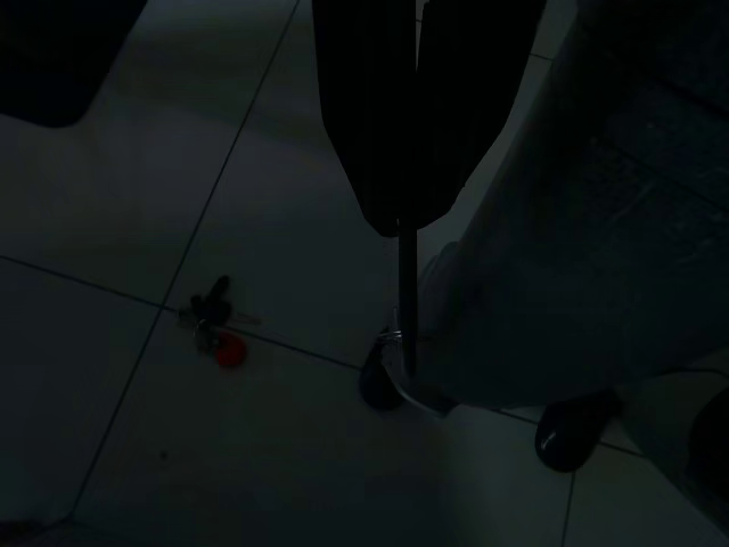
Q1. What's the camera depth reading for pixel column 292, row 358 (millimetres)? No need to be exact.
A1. 574 millimetres

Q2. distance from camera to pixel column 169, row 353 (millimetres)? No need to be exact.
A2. 567 millimetres

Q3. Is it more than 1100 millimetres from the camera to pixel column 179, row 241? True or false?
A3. False

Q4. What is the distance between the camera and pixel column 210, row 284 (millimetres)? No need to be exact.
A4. 595 millimetres

